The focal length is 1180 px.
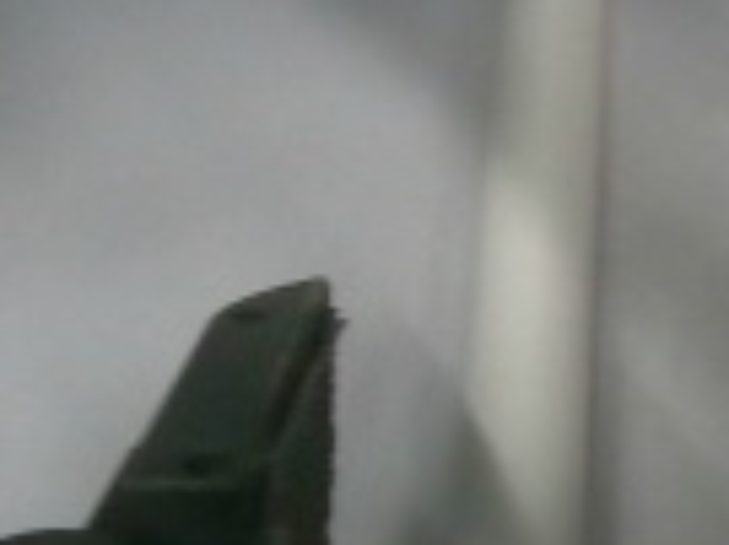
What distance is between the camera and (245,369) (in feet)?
0.281

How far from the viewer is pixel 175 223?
14.3 cm

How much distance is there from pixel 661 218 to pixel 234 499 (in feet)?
0.253

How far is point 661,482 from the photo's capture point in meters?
0.117

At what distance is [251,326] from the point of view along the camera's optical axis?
9.3 cm

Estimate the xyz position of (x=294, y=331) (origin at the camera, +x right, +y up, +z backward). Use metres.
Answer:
(-0.005, -0.005, -0.091)

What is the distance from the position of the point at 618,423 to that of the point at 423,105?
48 mm

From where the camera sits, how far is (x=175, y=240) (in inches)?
5.60

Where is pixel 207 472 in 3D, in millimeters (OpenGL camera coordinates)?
(-10, -12, -73)

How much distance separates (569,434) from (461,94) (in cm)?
5.0

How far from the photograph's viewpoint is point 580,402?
115 mm

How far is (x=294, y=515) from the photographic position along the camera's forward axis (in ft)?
0.259

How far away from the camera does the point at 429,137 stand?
14.3cm

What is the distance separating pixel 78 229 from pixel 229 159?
0.066ft

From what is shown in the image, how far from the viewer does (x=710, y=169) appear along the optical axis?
0.134m

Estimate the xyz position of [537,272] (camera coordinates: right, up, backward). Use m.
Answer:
(0.018, 0.000, -0.119)

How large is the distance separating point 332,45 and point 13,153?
43 millimetres

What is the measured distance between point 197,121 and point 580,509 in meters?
0.071
